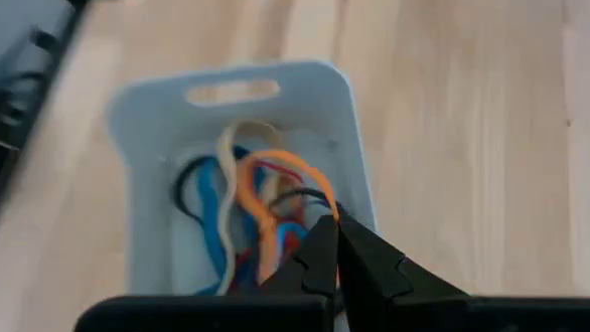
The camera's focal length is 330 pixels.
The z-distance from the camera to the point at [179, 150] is 240 mm.
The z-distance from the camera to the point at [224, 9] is 299 mm.
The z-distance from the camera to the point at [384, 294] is 60 mm.
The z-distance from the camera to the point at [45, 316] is 228 mm.
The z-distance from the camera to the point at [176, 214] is 240 mm.
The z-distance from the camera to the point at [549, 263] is 223 mm.
